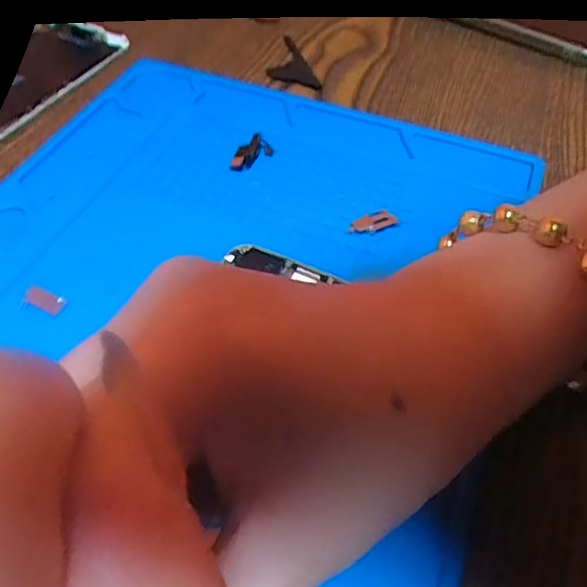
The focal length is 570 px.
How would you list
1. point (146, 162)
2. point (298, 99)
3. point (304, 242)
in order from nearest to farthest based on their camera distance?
1. point (304, 242)
2. point (146, 162)
3. point (298, 99)

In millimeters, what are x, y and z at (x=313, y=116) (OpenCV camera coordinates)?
(11, -93, 299)

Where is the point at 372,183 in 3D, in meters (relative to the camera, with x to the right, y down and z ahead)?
(0.038, -0.052, 0.271)

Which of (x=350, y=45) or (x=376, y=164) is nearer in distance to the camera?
(x=376, y=164)

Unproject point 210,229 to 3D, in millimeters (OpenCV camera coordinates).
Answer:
(-37, -28, 251)

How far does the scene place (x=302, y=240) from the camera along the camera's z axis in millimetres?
248

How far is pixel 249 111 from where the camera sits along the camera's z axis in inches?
11.77

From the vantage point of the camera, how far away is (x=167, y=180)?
0.27 metres

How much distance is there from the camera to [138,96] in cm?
30.5

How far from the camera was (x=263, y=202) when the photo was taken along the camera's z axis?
0.26 meters

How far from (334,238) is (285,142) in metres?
0.07

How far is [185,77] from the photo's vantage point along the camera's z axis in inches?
12.48

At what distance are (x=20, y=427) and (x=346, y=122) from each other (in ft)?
0.87

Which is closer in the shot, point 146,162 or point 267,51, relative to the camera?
point 146,162

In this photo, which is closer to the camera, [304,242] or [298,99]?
[304,242]

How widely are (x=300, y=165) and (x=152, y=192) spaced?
71mm

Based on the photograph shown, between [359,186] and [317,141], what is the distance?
0.120 feet

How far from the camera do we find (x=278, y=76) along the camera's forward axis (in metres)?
0.33

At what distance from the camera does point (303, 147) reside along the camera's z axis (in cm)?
28.4

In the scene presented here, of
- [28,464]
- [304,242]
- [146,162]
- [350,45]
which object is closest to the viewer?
[28,464]

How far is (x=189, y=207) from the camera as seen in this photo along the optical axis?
25.7cm

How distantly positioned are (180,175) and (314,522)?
0.655 feet
